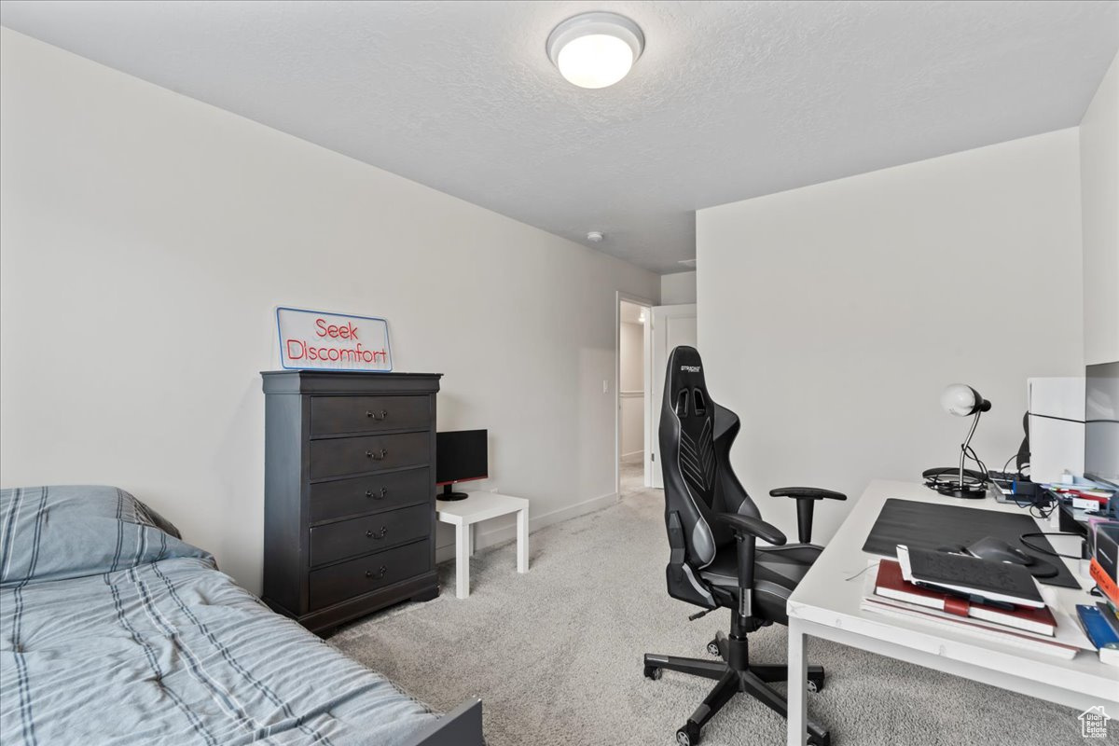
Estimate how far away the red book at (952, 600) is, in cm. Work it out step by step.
Edges: (877, 575), (1056, 628)
Physical size ≈ 38.5 cm
Size in the image = √((1056 - 877)² + (628 - 575)²) = 187 px
Focal length ≈ 520 px
Depth = focal length · physical size / size in the image = 520 · 38.5 / 187 = 107.1 cm
